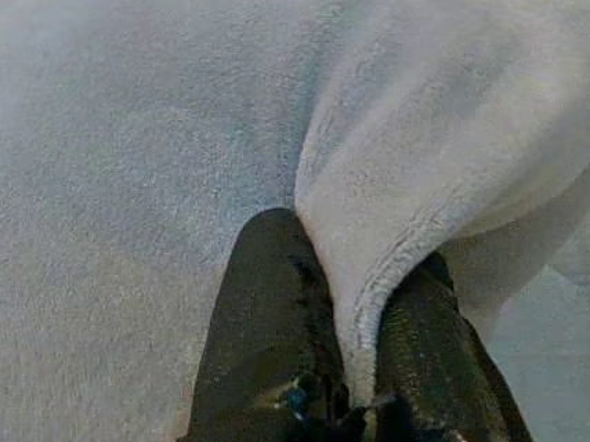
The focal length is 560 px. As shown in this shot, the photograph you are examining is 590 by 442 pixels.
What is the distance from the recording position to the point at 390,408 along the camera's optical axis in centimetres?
6.3

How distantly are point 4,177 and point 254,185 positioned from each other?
45mm

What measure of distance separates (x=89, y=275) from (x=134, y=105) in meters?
0.035

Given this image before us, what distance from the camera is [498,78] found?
9.0 centimetres

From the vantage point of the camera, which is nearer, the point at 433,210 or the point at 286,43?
the point at 433,210

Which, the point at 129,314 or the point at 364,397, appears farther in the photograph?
the point at 129,314

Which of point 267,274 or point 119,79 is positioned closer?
point 267,274

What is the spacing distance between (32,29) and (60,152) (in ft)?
0.119

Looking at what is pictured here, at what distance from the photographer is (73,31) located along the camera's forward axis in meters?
0.116

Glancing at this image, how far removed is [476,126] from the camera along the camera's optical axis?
8.5 centimetres

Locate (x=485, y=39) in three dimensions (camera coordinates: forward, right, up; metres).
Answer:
(0.095, 0.032, 0.031)

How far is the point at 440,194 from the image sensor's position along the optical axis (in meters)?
0.077

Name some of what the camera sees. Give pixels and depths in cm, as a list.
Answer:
- fabric (261, 101): 10.6 cm

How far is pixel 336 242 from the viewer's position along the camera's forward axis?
7.7 cm

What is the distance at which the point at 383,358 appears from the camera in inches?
2.57

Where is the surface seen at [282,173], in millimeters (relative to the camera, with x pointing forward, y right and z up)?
(101, -2, 8)

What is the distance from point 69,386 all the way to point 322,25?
76mm

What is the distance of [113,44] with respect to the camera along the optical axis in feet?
0.370
